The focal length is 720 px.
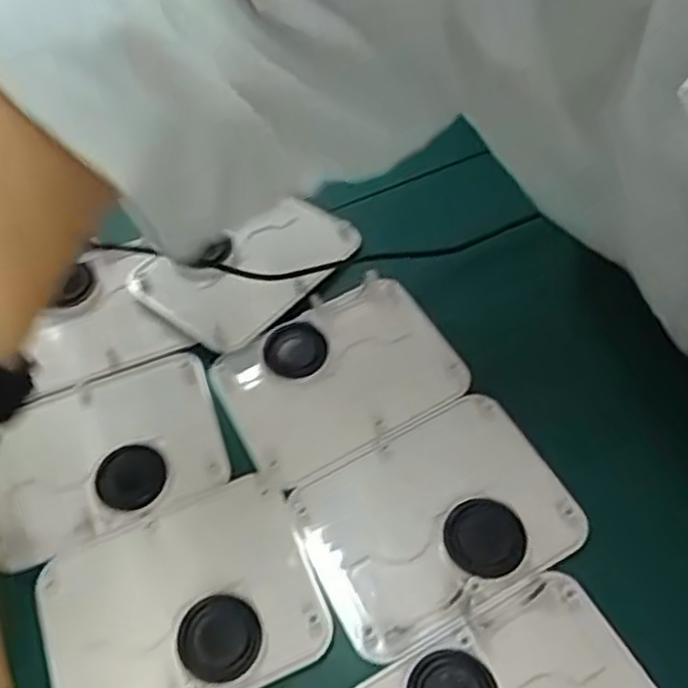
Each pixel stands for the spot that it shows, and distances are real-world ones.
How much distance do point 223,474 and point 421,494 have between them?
10.4 centimetres

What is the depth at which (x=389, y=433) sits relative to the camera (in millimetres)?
387

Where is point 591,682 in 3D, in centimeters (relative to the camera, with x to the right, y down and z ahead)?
(10.7, 14.6, 31.2)

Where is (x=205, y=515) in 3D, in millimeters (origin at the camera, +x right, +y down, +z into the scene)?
(-70, 87, 367)

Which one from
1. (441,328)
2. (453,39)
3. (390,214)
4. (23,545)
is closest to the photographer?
(453,39)

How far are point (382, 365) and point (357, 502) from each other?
8.3 centimetres

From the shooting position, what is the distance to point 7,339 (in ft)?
0.847

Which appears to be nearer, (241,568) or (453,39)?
(453,39)

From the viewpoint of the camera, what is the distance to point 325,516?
364 mm

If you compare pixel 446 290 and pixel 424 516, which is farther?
pixel 446 290

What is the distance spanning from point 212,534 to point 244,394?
7.9 centimetres

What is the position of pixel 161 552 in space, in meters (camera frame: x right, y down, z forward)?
(-0.090, 0.103, 0.359)

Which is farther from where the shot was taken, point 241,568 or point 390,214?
point 390,214

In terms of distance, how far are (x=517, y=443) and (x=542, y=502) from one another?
0.033 m

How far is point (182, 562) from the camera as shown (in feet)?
1.164

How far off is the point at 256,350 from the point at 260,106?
0.180m

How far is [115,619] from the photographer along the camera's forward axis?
1.128 ft

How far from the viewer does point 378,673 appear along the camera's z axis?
1.054ft

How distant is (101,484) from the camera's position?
0.378 m

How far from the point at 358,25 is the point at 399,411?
20.6 centimetres

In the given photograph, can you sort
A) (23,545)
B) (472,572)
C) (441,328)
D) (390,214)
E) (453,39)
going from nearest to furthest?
(453,39), (472,572), (23,545), (441,328), (390,214)

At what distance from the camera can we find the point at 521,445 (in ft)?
1.220

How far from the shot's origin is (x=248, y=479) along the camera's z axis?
14.83 inches
